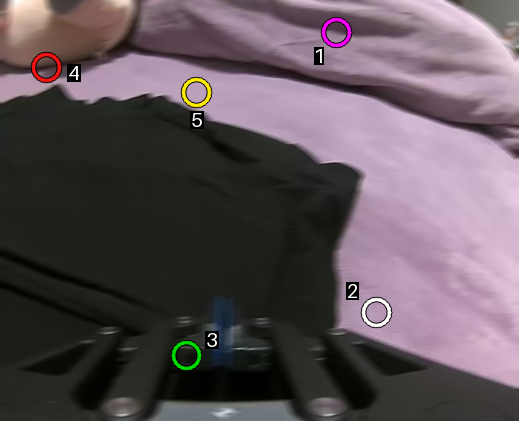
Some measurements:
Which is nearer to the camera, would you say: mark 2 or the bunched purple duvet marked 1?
mark 2

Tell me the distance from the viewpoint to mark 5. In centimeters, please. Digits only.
37.1

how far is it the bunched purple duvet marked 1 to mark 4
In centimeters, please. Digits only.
43.8

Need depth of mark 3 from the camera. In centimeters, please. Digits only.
8.7

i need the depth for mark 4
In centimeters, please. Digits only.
43.4

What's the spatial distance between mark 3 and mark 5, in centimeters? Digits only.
33.6

